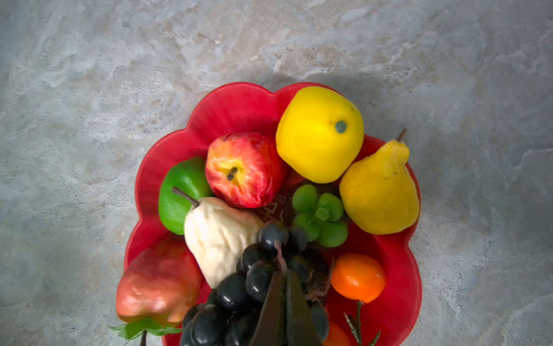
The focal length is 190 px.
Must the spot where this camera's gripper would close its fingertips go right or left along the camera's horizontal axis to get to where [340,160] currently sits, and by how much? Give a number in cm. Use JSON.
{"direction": "right", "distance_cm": 3.6}

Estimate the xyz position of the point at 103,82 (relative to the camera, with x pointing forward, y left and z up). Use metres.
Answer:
(0.261, 0.244, 0.110)

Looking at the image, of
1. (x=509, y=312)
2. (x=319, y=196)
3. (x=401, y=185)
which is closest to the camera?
(x=401, y=185)

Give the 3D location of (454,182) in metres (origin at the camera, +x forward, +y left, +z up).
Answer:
(0.197, -0.172, -0.011)

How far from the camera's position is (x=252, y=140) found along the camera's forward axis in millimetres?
153

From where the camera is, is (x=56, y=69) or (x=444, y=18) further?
(x=56, y=69)

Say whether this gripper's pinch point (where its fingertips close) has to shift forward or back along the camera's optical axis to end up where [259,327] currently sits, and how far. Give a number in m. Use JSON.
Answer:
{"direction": "back", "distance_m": 0.032}

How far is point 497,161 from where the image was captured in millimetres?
195

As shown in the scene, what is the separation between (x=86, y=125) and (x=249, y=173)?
0.26 m

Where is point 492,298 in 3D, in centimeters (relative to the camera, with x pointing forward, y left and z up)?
(18.1, -19.5, -11.2)

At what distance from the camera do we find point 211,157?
0.16 m

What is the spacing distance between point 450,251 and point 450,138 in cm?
10.7

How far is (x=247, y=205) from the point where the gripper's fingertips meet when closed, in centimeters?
7.6

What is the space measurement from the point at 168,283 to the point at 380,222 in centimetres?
15.6

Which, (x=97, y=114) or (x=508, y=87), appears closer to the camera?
(x=508, y=87)

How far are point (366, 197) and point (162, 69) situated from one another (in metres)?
0.28

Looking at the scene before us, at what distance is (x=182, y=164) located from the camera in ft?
0.58

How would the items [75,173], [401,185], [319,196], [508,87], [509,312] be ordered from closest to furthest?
[401,185]
[319,196]
[509,312]
[508,87]
[75,173]

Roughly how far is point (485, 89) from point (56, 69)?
21.22 inches

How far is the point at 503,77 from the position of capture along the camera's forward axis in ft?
0.67

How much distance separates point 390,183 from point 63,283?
0.37m

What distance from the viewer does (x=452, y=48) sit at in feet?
0.70

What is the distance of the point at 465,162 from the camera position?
0.651 ft

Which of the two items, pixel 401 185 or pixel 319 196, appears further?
pixel 319 196

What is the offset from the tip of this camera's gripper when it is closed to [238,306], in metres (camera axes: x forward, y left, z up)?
(0.011, 0.024, -0.019)

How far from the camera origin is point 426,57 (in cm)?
21.6

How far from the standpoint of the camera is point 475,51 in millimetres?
211
